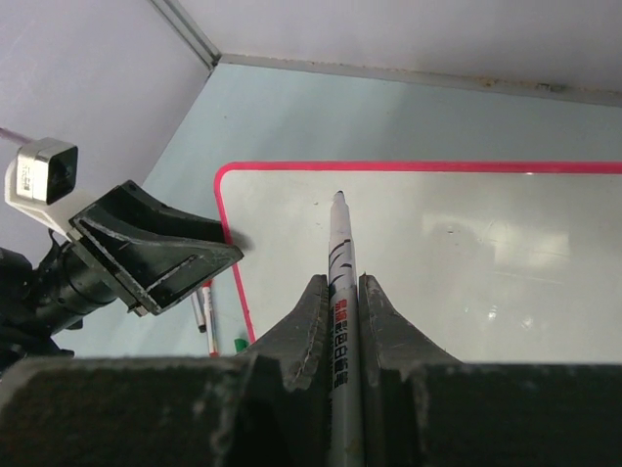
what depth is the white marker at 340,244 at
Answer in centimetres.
Roughly 13.9 cm.
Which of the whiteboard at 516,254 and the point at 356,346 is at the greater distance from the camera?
The whiteboard at 516,254 is more distant.
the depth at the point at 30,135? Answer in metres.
Roughly 0.668 m.
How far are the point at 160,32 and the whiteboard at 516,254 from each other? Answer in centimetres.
The distance is about 75.0 cm.
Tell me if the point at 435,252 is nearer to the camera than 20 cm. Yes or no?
No.
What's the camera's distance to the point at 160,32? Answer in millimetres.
774 mm, roughly.
